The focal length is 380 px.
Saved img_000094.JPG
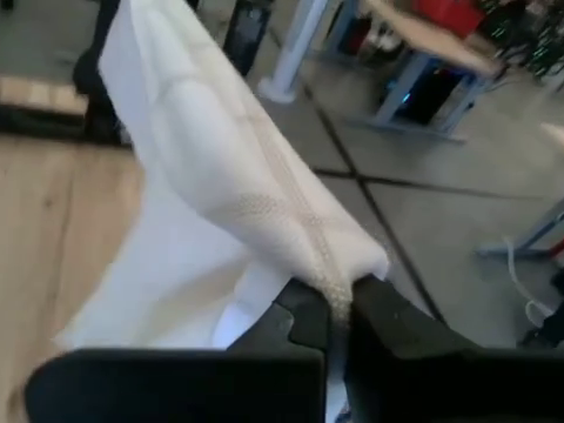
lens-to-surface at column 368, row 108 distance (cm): 315
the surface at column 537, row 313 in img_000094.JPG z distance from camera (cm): 214
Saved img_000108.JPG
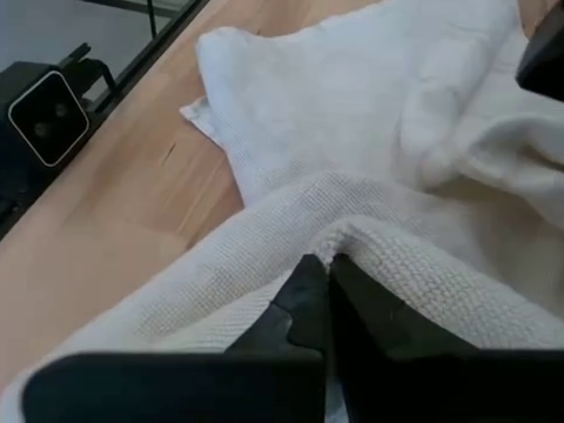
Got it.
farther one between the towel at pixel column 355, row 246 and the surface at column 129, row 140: surface at column 129, row 140
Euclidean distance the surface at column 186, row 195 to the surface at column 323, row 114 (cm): 11
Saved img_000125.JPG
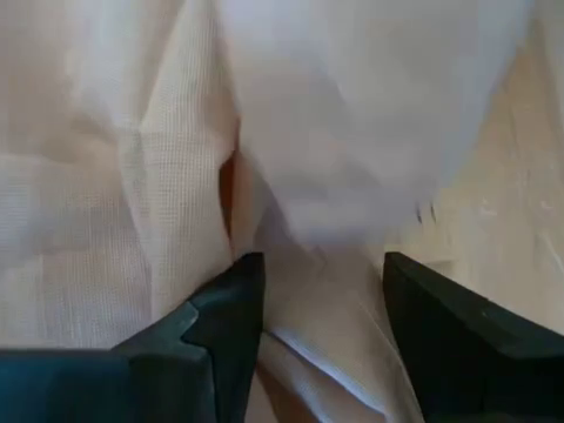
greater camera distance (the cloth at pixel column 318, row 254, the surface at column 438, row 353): cloth at pixel column 318, row 254
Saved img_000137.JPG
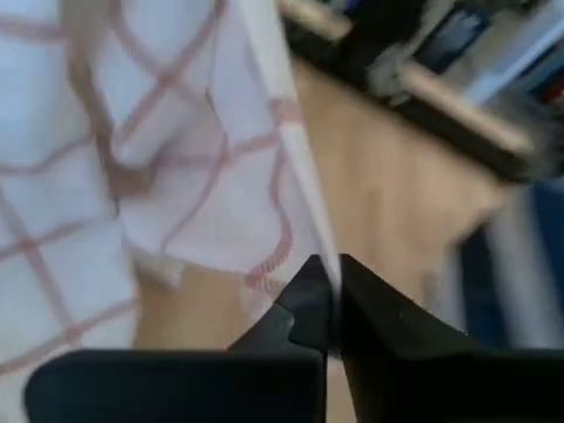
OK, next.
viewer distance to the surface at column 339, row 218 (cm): 36
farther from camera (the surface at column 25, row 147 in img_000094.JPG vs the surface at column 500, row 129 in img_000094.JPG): surface at column 500, row 129 in img_000094.JPG
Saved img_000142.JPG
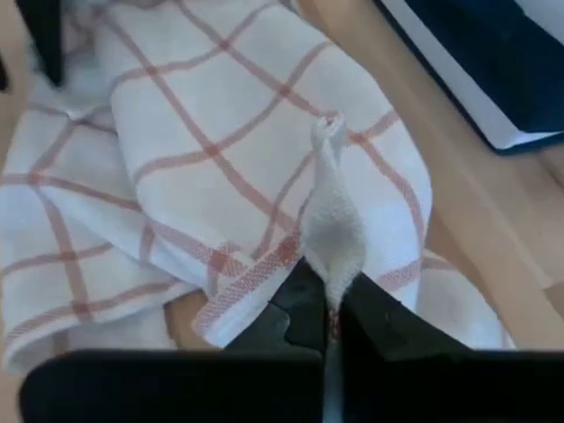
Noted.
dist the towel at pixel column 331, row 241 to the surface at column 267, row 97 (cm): 15
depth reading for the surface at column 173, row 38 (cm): 25
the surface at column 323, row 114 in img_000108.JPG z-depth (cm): 26
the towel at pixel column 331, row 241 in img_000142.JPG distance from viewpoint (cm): 10
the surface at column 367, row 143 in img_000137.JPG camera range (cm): 44
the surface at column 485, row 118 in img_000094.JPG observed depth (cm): 413
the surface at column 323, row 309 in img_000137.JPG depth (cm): 7
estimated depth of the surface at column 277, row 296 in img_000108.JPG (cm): 8
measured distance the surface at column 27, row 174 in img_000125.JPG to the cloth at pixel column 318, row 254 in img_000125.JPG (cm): 8
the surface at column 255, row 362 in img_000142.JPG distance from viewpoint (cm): 3
